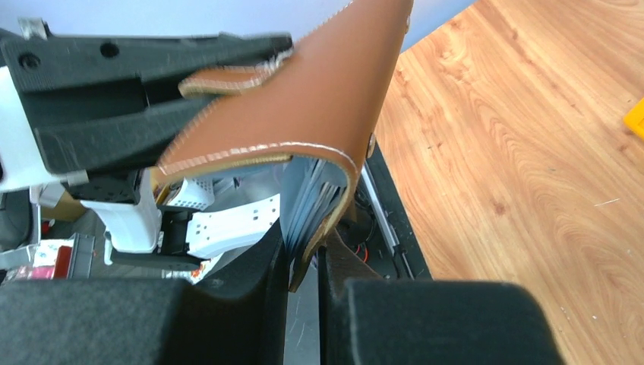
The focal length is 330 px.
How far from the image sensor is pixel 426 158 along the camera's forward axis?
0.502 metres

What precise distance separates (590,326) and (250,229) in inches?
15.36

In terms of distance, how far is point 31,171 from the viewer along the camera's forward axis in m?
0.160

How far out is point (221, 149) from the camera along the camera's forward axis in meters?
0.095

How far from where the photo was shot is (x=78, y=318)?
3.1cm

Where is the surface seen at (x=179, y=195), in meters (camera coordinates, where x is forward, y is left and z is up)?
(0.592, 0.253, -0.026)

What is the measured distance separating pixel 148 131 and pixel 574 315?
42.5cm

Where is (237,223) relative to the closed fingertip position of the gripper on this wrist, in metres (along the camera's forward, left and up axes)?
(0.303, 0.107, -0.040)

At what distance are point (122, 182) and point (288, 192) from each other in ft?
0.728

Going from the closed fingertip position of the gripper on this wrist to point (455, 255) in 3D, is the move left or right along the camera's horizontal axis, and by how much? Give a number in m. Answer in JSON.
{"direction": "right", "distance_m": 0.185}

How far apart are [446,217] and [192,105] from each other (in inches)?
15.54

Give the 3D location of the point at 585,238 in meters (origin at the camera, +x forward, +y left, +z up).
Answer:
(0.355, -0.292, -0.063)

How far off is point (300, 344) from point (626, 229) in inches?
17.45

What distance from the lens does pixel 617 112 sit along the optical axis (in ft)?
1.241

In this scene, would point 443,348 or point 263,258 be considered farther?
point 263,258

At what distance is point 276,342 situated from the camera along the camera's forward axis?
8.9 centimetres

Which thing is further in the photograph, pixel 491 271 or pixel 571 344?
pixel 491 271

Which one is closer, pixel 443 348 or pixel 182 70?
pixel 443 348

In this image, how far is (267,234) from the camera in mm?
116

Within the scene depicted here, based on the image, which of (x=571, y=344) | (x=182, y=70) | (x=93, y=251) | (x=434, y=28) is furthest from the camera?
(x=93, y=251)

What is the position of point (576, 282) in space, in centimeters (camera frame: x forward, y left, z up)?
(34.6, -27.6, -10.9)

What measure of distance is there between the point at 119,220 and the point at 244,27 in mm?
357

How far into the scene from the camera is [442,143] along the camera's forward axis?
0.496 m

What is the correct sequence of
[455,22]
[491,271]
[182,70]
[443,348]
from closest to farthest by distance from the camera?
1. [443,348]
2. [182,70]
3. [491,271]
4. [455,22]

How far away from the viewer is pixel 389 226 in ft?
1.646

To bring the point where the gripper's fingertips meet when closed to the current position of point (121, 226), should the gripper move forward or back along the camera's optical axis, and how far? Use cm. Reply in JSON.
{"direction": "forward", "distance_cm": 22.9}

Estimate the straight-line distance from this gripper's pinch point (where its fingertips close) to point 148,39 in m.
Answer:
0.114
